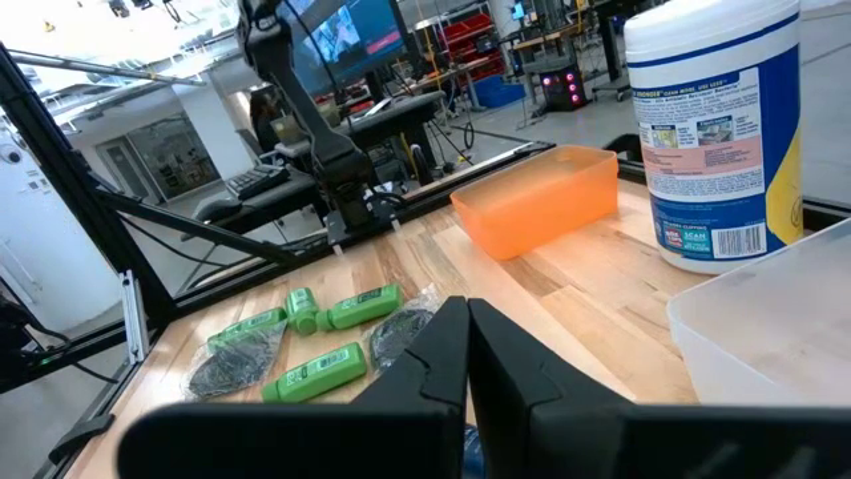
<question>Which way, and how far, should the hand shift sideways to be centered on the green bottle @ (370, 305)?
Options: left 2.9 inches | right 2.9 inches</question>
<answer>left 2.9 inches</answer>
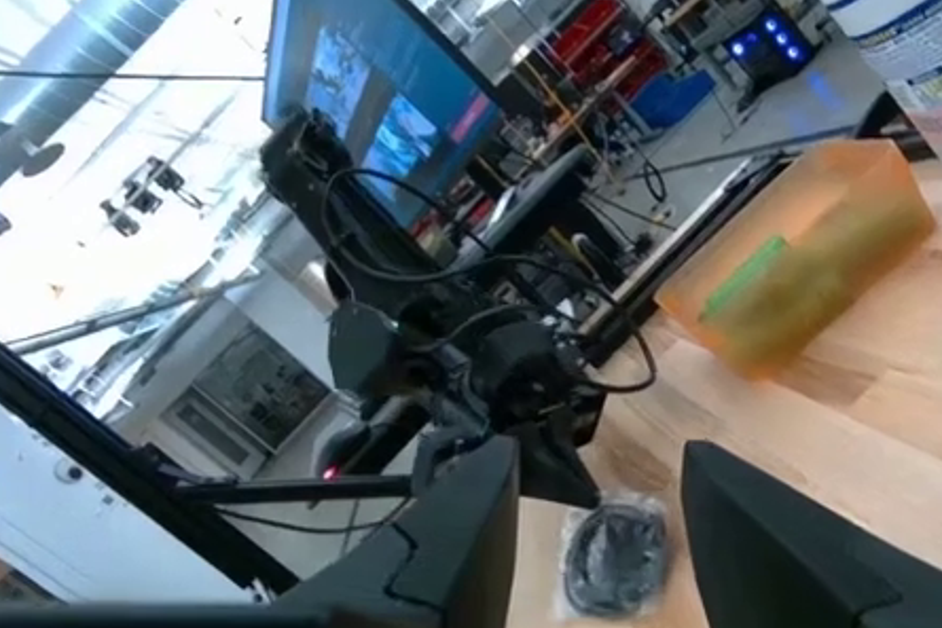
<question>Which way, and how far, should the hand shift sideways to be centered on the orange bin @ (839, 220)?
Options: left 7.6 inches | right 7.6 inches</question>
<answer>right 7.6 inches</answer>
